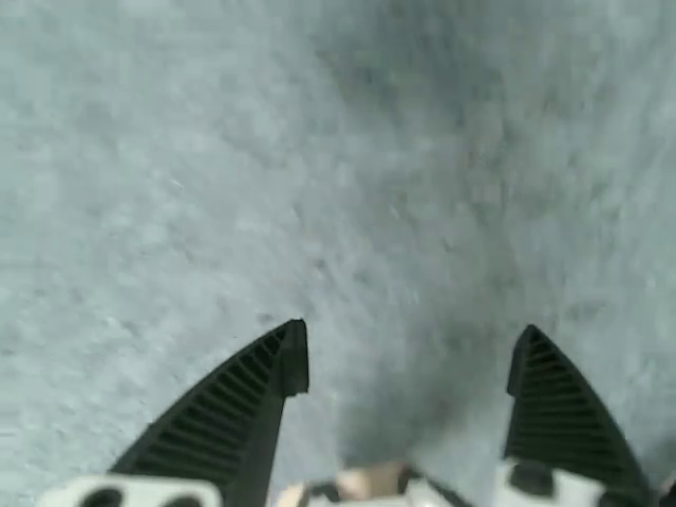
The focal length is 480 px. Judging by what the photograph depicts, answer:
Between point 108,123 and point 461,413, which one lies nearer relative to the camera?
point 108,123

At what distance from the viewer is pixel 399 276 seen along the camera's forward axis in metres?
0.225

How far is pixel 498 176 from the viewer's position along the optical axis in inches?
8.31

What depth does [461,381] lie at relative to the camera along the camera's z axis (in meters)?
0.243

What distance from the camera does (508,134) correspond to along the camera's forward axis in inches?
8.10

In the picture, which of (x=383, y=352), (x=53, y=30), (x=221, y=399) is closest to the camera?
(x=221, y=399)

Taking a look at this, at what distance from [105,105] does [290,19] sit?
85mm

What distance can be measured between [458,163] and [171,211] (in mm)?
129

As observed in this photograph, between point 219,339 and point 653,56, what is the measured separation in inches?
8.98

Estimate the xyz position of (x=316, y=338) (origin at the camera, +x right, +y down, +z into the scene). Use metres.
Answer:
(-0.010, 0.041, 0.234)

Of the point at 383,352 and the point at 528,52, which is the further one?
the point at 383,352

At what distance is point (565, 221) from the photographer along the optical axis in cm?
21.7

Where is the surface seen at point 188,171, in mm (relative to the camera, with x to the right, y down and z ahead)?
(-65, -37, 209)

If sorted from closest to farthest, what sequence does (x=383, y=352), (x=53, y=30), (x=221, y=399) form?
(x=221, y=399)
(x=53, y=30)
(x=383, y=352)

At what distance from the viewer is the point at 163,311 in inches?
9.00

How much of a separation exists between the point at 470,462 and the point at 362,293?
11.6 centimetres

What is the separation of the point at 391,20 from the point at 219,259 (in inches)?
4.96

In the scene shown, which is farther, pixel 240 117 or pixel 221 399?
pixel 240 117

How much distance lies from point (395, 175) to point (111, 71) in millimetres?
126

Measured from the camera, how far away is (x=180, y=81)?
198mm

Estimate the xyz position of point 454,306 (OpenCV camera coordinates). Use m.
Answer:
(0.057, 0.025, 0.229)

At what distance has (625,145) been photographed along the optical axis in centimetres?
20.8

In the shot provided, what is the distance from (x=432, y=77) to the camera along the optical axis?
199 mm
